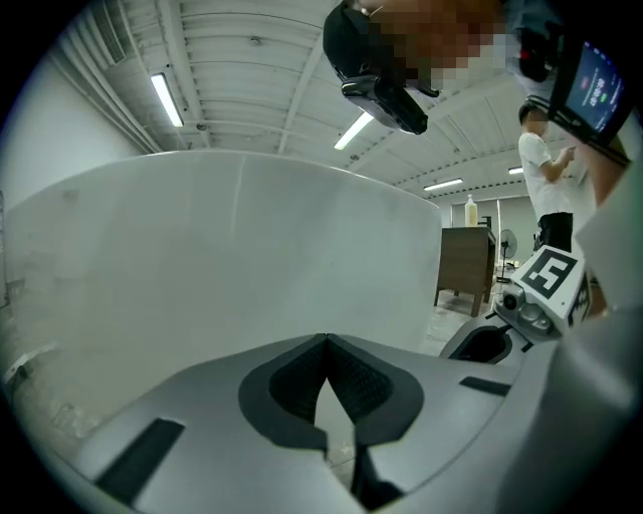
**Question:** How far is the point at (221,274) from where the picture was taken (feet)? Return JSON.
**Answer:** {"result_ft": 0.5}

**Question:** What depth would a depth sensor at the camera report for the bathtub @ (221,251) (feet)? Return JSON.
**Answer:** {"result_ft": 0.5}

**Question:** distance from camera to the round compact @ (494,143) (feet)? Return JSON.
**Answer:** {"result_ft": null}

